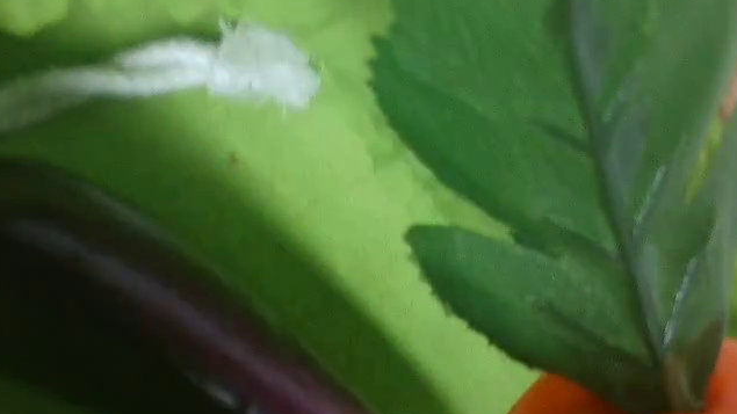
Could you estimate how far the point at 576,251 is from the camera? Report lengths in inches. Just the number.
4.7
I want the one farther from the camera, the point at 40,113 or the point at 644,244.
point at 40,113
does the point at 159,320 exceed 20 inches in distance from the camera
No
